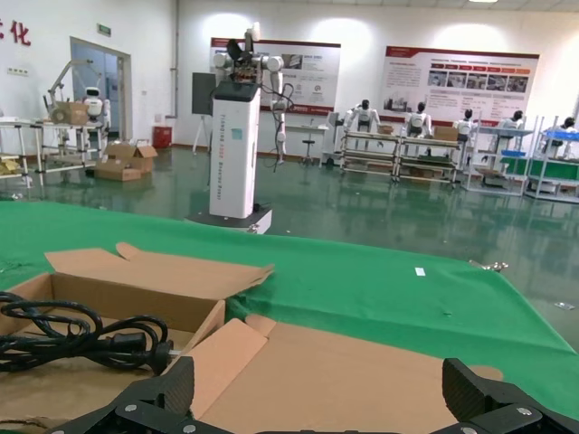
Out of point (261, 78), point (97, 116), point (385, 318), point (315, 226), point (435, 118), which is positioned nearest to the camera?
point (385, 318)

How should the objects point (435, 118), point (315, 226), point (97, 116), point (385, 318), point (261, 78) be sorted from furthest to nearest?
point (435, 118)
point (97, 116)
point (315, 226)
point (261, 78)
point (385, 318)

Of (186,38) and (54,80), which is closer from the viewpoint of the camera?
(54,80)

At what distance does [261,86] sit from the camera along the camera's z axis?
2.548 meters

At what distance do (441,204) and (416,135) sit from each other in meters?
1.588

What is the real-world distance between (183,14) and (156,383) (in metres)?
7.491

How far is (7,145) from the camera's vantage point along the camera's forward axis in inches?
170.80

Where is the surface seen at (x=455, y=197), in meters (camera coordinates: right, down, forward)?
(2.318, -0.305, 4.989)

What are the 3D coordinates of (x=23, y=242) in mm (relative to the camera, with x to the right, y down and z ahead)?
(-523, 46, 682)

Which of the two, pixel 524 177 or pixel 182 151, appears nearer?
pixel 524 177

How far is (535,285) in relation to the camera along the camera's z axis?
2.571m

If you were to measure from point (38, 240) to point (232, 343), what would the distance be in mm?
544

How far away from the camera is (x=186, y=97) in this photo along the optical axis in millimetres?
6638

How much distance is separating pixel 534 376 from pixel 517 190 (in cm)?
597.3

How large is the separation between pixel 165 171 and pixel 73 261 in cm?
493.2

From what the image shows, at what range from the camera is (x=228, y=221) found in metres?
2.542

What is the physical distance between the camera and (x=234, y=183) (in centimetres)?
253.4

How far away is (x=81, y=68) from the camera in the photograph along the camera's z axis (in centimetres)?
517.3

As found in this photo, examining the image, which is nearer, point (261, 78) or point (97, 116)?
point (261, 78)

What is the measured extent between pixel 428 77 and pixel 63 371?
21.440 ft

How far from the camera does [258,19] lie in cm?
605.4

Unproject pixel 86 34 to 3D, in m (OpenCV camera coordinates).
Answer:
(-2.964, -2.668, 5.065)

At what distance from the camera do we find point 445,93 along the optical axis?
5876mm
